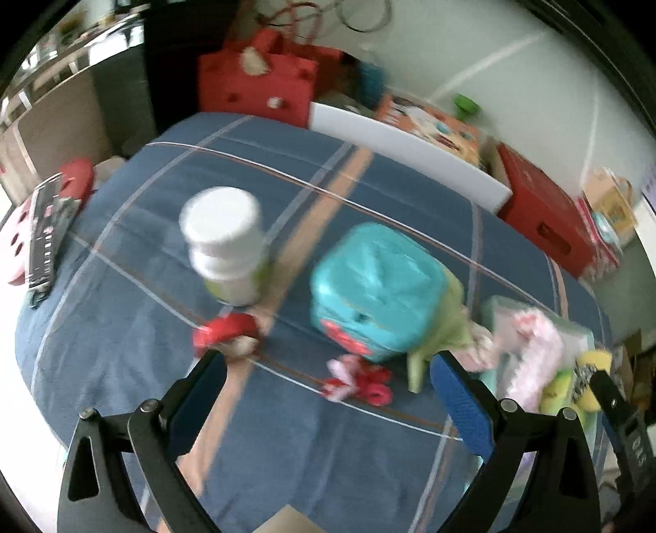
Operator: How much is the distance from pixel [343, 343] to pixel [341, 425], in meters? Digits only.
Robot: 0.073
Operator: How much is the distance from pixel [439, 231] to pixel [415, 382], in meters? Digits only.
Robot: 0.213
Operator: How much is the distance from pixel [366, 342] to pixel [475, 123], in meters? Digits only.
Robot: 0.729
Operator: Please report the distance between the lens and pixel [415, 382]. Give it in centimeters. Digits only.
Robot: 20.3
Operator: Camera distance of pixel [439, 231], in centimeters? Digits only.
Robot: 32.0
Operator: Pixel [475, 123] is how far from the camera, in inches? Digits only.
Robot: 20.7
